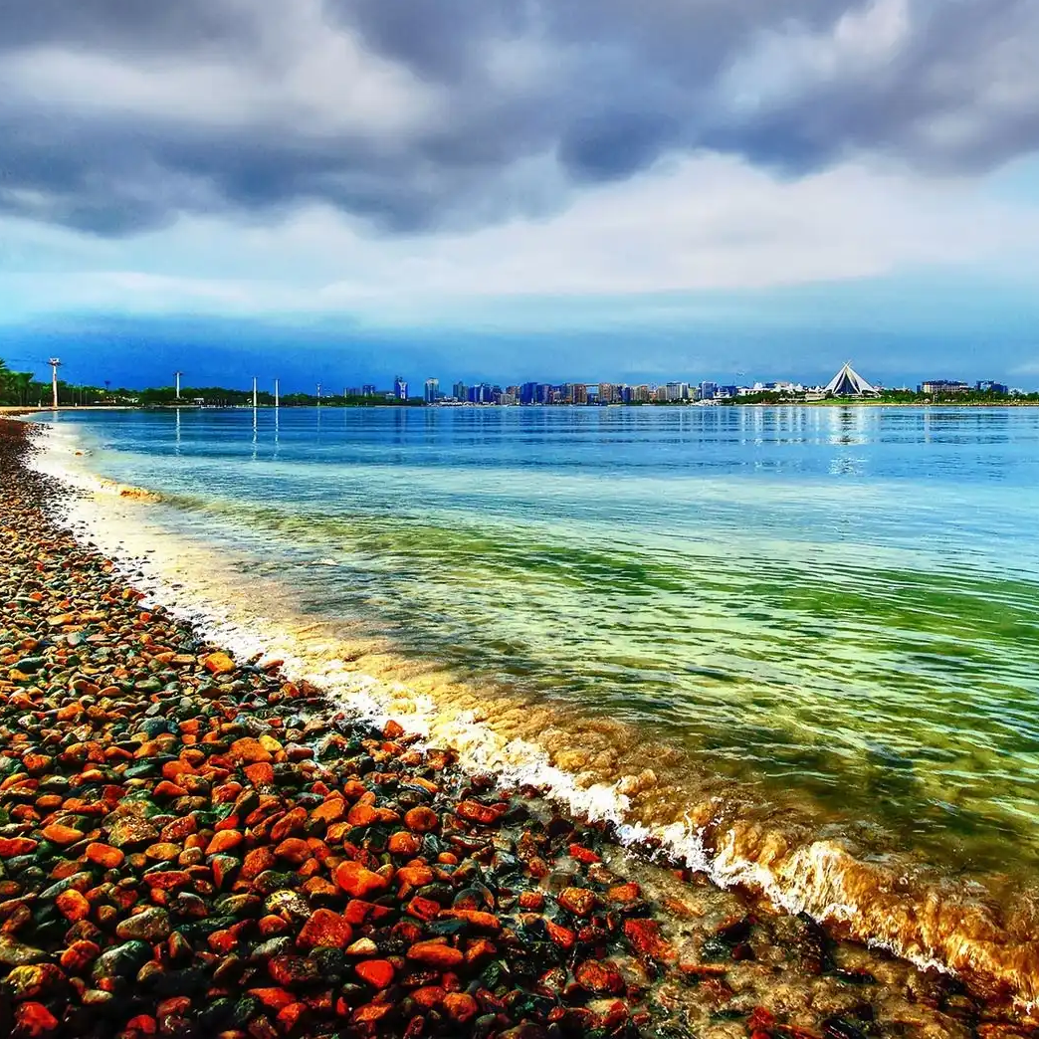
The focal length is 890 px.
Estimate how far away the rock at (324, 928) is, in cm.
563.7
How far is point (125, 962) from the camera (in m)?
5.20
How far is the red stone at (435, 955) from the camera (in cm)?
546.9
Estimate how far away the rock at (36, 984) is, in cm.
493.0
